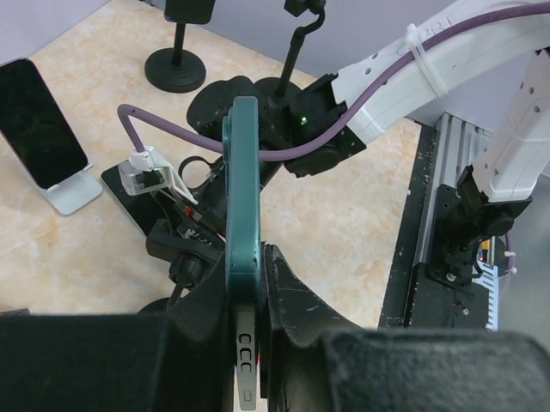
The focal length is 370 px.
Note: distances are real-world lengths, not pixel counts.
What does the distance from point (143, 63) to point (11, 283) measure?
0.453 metres

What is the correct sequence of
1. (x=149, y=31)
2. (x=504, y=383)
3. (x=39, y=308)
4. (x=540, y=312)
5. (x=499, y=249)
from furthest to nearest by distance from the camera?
(x=149, y=31), (x=499, y=249), (x=540, y=312), (x=39, y=308), (x=504, y=383)

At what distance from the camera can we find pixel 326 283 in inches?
20.95

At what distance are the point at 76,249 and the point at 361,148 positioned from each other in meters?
0.375

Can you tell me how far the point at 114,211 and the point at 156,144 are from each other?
13.9cm

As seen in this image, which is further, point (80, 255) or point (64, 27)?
point (64, 27)

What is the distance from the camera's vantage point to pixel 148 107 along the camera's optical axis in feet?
2.060

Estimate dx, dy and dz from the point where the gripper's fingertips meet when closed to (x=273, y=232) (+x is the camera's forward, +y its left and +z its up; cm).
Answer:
(40.7, -0.6, -2.0)

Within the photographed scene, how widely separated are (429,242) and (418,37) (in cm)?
37.4

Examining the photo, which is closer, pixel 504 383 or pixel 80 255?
pixel 504 383

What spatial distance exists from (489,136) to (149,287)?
745mm

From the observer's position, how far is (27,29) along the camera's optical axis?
1.974ft

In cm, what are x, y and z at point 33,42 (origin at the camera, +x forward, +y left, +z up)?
(62.4, 42.7, 28.9)

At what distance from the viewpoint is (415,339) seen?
0.039m

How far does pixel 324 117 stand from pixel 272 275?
276 millimetres

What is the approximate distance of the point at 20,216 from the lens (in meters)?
0.471

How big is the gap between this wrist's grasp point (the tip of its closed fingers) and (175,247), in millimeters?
238

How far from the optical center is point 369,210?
0.624 metres

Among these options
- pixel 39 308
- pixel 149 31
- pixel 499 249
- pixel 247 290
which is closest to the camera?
pixel 247 290

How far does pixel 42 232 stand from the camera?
0.468 metres

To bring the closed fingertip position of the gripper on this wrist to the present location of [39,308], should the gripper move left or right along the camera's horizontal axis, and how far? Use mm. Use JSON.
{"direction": "left", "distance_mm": 270}

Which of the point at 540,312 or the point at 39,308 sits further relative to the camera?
the point at 540,312

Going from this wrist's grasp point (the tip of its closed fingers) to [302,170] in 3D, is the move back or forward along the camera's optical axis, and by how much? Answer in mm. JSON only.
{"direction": "forward", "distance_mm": 239}

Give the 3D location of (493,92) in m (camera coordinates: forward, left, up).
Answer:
(0.750, -0.428, 0.224)

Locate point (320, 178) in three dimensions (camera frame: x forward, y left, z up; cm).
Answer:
(63.7, -7.7, 4.7)

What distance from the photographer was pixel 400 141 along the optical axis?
74.0 centimetres

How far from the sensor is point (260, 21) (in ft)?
2.617
